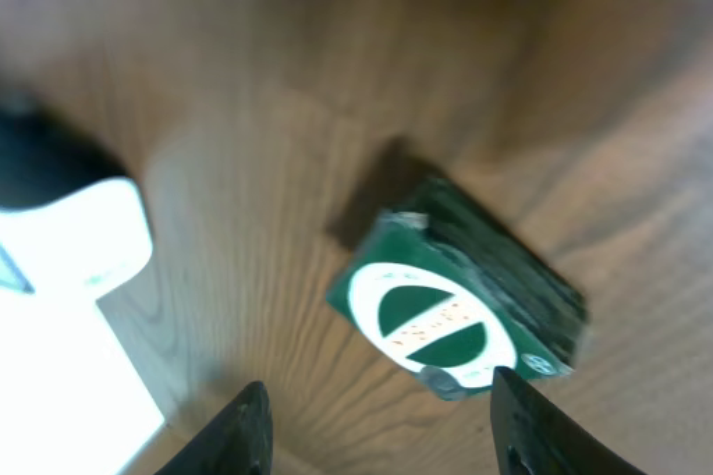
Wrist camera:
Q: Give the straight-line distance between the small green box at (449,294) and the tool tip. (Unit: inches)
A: 1.8
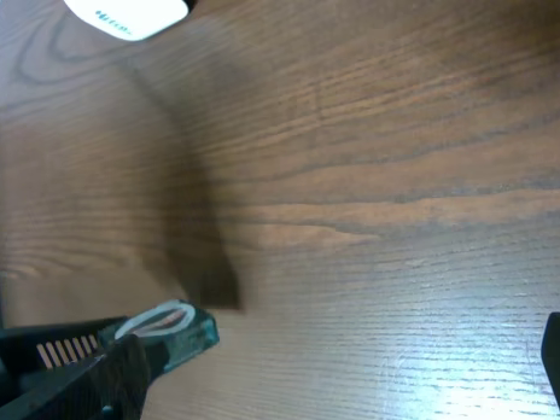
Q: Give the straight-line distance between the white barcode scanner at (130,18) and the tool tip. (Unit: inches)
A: 13.4
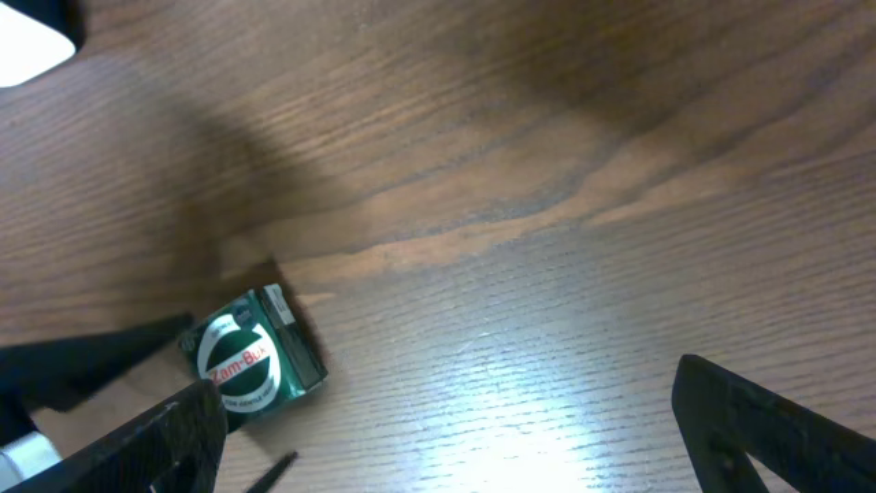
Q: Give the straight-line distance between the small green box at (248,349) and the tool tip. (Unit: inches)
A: 7.0
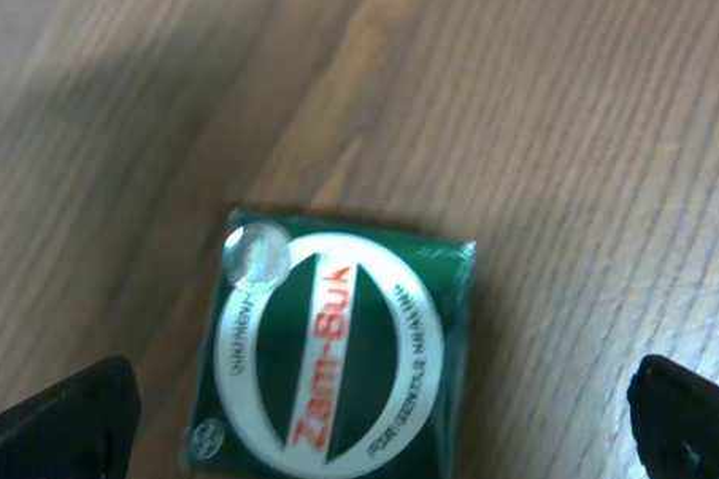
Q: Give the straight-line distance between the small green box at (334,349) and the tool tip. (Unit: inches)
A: 1.1
